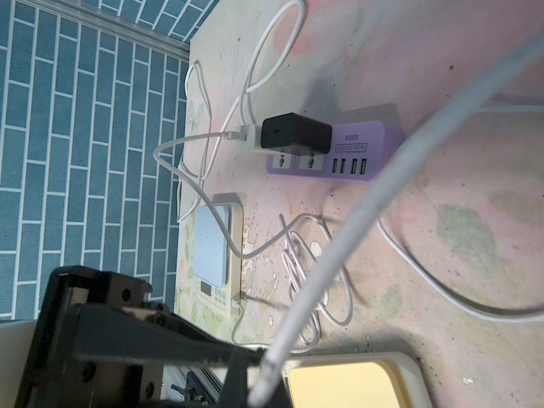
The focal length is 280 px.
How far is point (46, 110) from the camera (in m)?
0.62
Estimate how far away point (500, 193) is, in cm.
18.5
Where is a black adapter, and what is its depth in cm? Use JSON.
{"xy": [293, 134], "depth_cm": 24.4}
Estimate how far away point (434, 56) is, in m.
0.23
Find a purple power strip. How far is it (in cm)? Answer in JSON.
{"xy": [364, 144], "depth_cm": 24.1}
